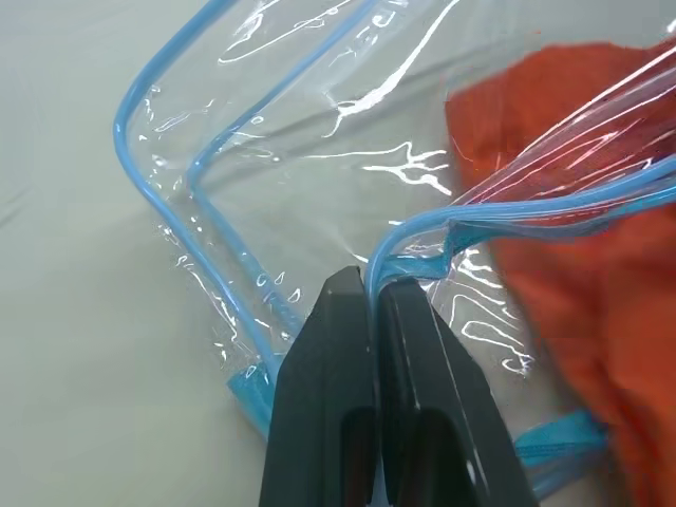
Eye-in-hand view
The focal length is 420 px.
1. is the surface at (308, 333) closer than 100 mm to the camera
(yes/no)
yes
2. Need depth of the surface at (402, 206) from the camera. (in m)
Depth: 0.150 m.
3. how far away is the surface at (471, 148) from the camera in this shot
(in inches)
Roughly 6.0 in from the viewpoint.
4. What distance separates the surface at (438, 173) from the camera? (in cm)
The surface at (438, 173) sits about 15.6 cm away.
